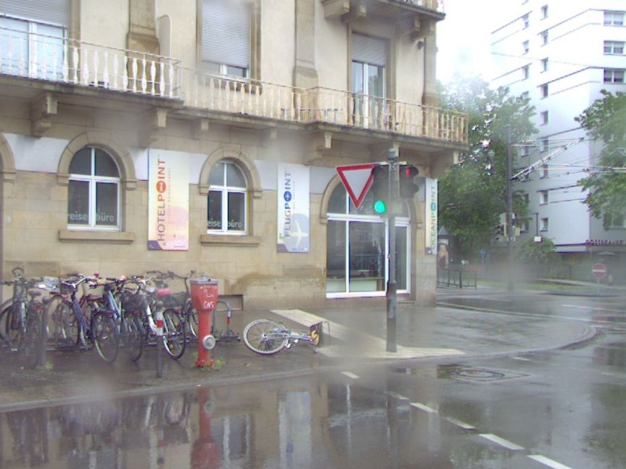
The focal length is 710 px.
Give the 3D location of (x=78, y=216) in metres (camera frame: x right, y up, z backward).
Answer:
(-5.58, 0.43, -16.35)

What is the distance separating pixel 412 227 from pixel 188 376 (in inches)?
555

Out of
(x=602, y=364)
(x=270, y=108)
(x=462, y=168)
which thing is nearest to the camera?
(x=270, y=108)

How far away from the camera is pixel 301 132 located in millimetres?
18890

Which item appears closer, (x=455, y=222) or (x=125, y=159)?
(x=125, y=159)

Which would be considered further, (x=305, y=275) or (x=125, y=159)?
(x=305, y=275)

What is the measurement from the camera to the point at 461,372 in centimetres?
975

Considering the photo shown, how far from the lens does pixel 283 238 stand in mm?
18586

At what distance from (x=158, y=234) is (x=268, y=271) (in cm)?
347

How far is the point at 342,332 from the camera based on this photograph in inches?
526

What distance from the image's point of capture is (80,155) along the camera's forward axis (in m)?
17.3

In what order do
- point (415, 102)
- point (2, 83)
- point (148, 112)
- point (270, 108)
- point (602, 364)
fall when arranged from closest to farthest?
point (2, 83)
point (148, 112)
point (270, 108)
point (415, 102)
point (602, 364)

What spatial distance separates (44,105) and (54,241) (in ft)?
8.96

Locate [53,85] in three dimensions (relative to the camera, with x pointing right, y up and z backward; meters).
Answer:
(-5.06, 2.83, -13.30)

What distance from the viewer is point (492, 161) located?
262ft

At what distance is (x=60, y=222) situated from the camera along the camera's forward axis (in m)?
14.2

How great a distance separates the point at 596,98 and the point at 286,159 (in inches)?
2608

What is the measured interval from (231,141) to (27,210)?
5591 mm

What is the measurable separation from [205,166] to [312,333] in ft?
20.2

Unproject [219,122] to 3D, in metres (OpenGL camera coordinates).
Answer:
(-2.28, 2.60, -17.17)

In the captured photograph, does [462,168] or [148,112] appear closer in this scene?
[148,112]

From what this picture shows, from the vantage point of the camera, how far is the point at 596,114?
74348 millimetres

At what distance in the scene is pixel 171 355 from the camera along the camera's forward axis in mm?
9233
